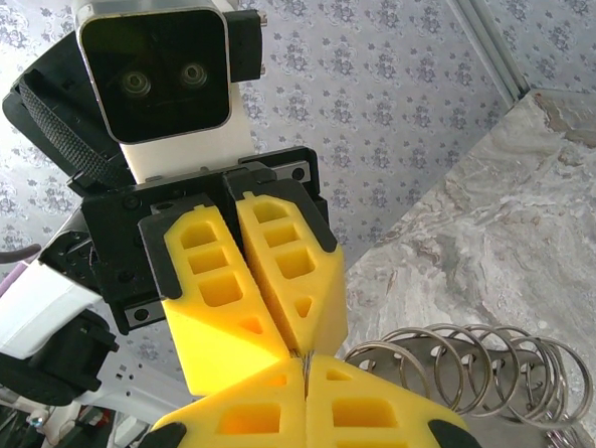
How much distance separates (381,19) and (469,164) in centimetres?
31.3

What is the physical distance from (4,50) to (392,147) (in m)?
0.67

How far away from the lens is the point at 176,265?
115 millimetres

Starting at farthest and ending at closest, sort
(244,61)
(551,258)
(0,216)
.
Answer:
(0,216) → (551,258) → (244,61)

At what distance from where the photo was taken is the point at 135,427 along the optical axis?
3.137 ft

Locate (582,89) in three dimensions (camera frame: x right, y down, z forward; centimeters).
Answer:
(49.4, -23.4, 67.4)

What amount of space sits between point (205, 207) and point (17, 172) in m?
0.67

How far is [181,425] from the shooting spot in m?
0.06

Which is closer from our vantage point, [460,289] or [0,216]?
[460,289]

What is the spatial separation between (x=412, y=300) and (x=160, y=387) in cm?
39.7

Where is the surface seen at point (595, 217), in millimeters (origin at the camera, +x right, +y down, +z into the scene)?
(391, -8, 508)

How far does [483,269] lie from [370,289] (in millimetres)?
211

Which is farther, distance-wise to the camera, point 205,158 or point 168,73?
point 205,158

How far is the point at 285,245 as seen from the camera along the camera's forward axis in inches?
4.82

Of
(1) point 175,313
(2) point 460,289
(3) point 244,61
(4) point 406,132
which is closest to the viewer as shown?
(1) point 175,313

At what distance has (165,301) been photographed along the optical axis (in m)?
0.11

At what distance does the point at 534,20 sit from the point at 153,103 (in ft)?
2.43

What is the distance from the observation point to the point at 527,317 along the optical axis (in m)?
0.49

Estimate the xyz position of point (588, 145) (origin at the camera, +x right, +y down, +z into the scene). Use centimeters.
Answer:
(44.0, -11.9, 58.6)

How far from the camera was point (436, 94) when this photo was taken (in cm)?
78.0

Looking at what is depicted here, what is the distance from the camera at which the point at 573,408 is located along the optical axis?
1.308ft

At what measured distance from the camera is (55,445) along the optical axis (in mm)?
1235

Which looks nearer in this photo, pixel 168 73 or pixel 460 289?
pixel 168 73
